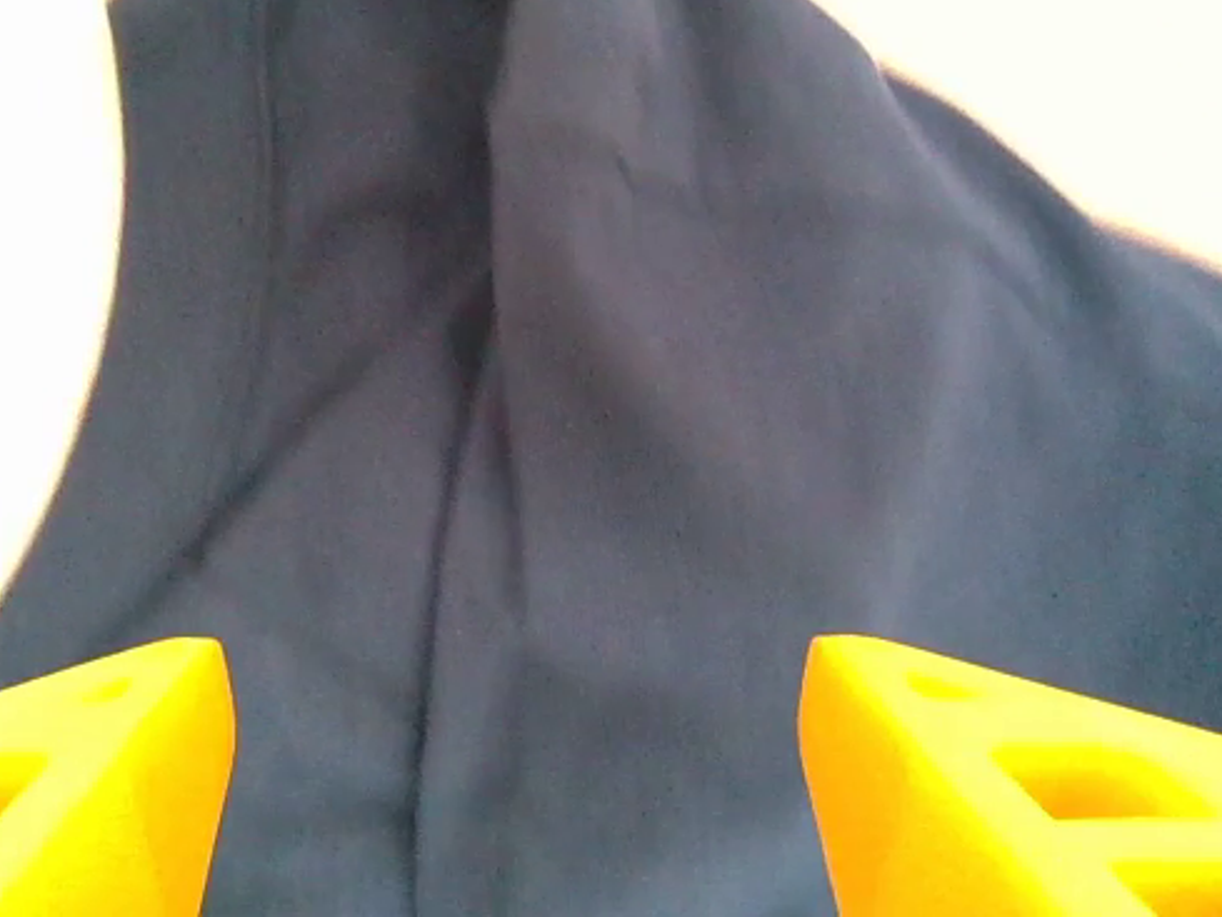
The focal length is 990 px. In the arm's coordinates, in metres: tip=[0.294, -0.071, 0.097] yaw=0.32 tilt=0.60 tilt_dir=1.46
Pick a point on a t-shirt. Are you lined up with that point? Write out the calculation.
T-shirt: at (573, 368)
Going straight down, the gripper lands at: (386, 566)
Offset right in the image: about 0.029 m
Offset up in the image: about 0.034 m
Image right, in the arm's axes = (cos(yaw), sin(yaw)) = (cos(0.32), sin(0.32)) = (0.949, 0.315)
Image up, in the arm's axes = (-sin(yaw), cos(yaw)) = (-0.315, 0.949)
Move = offset right * image right + offset up * image up = 0.029 * (0.949, 0.315) + 0.034 * (-0.315, 0.949) = (0.017, 0.041) m
New position = tip + move = (0.294, -0.071) + (0.017, 0.041) = (0.311, -0.030) m
Distance to move = sqrt(0.017^2 + 0.041^2) = 0.044 m
Lined up (within 0.02 m)? 0.044 >= 0.02, so no
